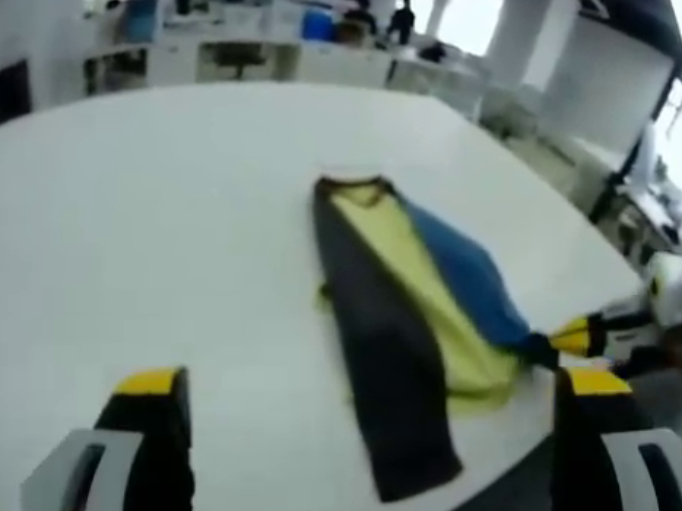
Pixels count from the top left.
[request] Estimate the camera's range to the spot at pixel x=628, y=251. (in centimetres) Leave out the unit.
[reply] 147.7
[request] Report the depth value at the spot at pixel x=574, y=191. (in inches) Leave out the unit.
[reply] 78.8
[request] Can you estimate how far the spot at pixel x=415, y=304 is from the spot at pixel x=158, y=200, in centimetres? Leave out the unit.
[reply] 42.0
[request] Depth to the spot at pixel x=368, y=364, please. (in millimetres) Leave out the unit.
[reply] 299
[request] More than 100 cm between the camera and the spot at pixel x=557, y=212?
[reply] no
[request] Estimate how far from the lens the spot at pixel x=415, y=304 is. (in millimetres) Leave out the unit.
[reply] 367
